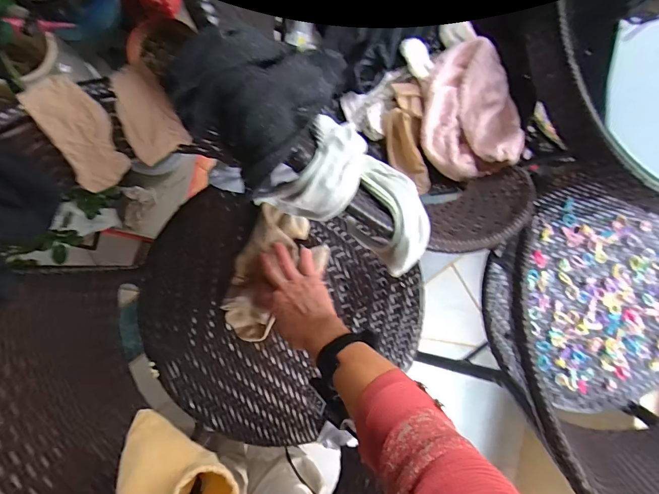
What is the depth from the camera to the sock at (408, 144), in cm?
59.9
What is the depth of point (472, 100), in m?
0.572
